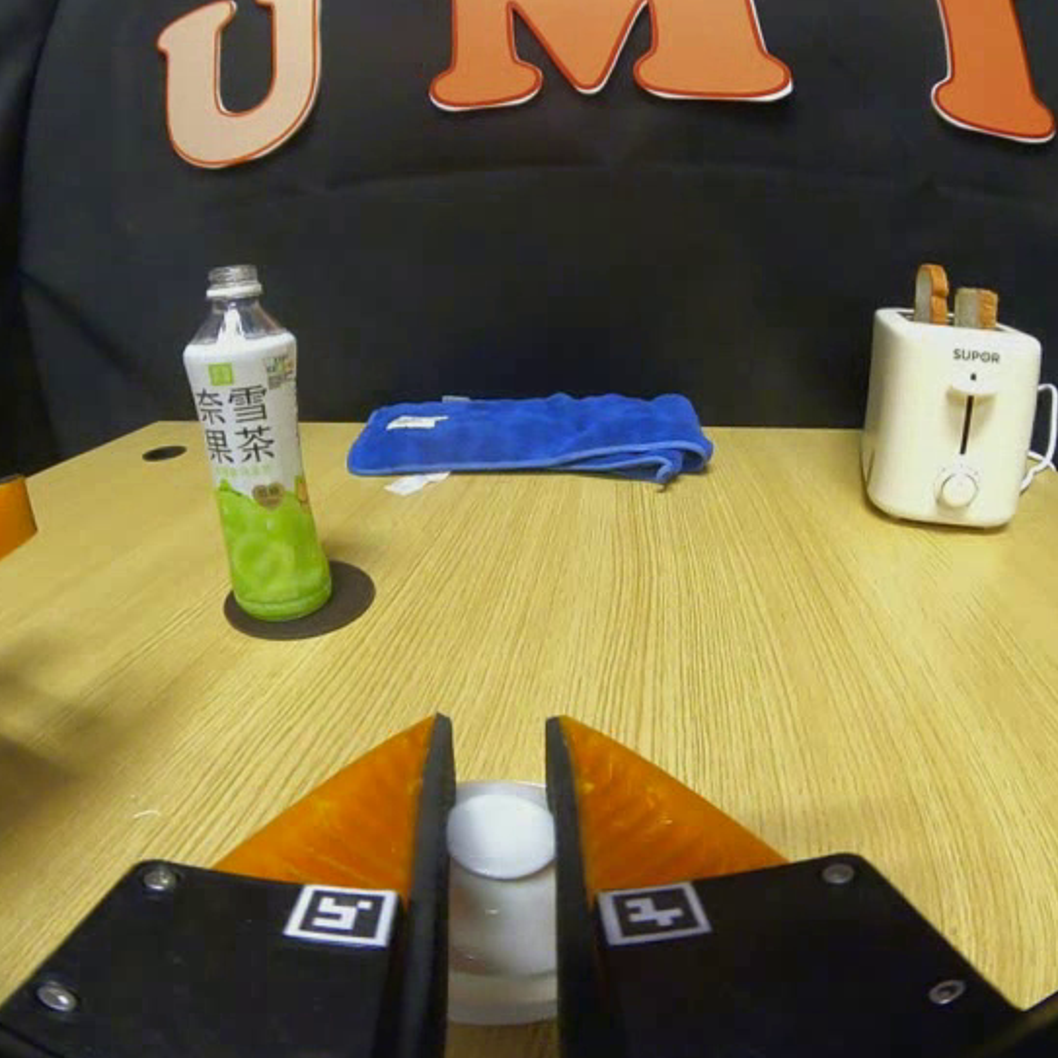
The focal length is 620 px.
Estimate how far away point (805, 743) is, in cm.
20.5
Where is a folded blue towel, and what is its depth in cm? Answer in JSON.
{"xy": [530, 437], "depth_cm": 62.1}
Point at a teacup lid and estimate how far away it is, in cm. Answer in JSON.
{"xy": [501, 836], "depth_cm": 10.1}
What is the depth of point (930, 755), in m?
0.176
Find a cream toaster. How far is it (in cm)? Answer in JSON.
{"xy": [953, 414], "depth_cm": 35.9}
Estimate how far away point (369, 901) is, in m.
0.068
